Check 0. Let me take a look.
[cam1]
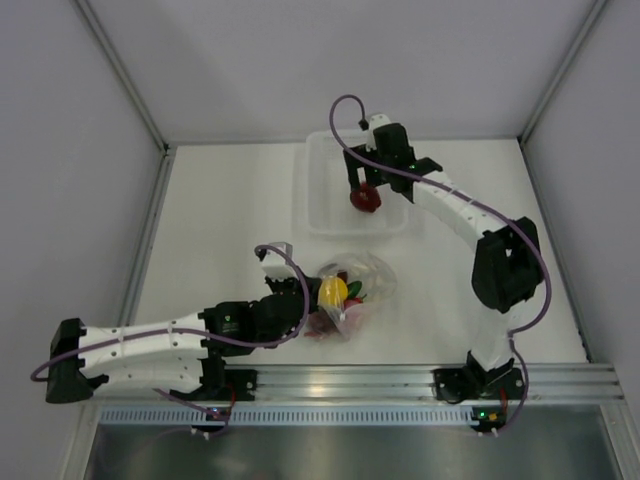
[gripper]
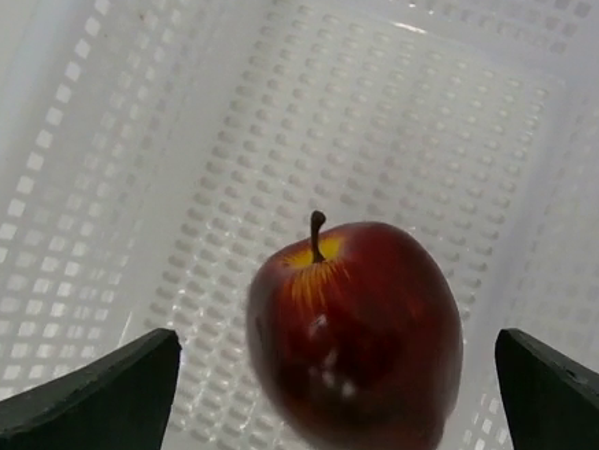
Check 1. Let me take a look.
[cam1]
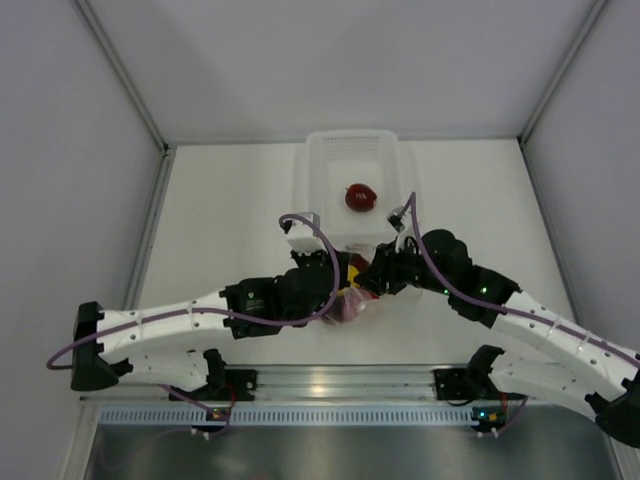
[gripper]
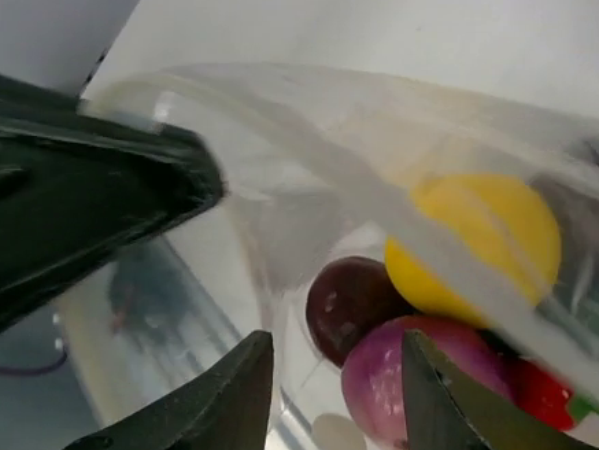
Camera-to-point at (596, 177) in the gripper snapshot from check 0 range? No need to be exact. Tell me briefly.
About 0.24 m from the camera.
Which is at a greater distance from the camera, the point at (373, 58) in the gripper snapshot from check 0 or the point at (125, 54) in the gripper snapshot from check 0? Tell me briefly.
the point at (373, 58) in the gripper snapshot from check 0
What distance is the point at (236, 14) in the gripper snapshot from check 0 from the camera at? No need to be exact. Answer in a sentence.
The camera is 0.31 m from the point at (236, 14) in the gripper snapshot from check 0.
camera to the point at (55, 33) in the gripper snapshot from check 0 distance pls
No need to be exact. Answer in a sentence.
I'd estimate 0.23 m.
